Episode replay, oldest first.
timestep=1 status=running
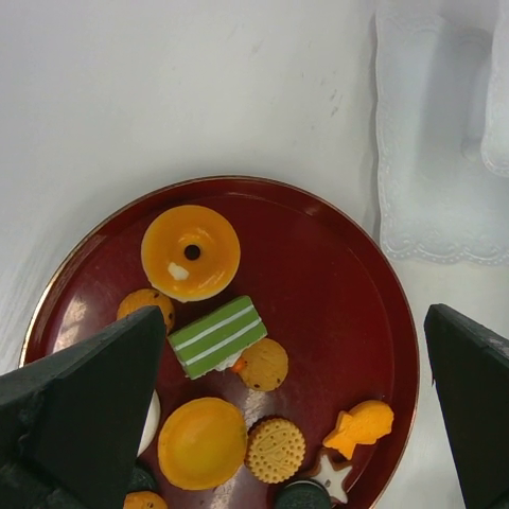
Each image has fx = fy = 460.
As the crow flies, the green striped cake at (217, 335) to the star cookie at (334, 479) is 15.4 cm.
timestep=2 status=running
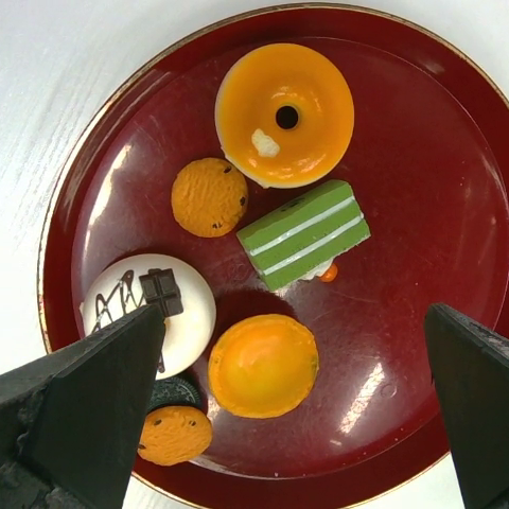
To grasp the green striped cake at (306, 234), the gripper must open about 4.3 cm.
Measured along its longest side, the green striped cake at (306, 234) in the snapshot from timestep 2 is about 6.5 cm.
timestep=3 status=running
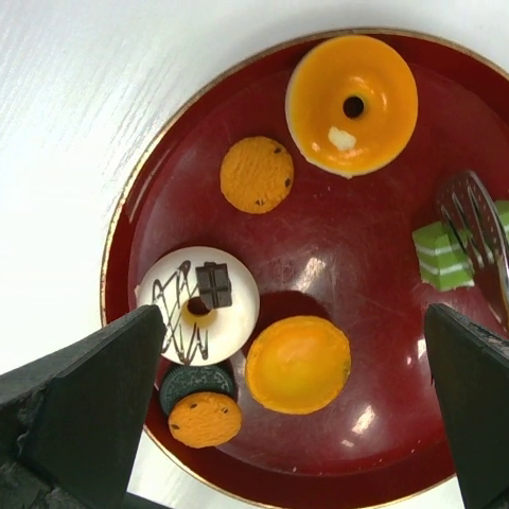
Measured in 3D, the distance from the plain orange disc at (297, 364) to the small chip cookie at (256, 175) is 11.1 cm.
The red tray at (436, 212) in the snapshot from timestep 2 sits 29.3 cm from the camera.
